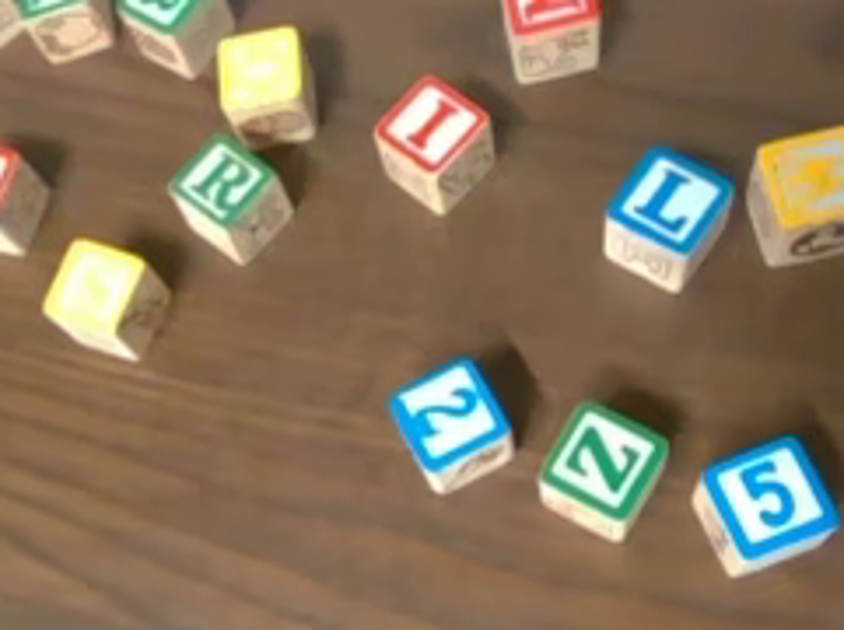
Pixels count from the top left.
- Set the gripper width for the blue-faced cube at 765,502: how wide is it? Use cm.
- 3.5 centimeters
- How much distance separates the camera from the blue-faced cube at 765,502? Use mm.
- 332 millimeters
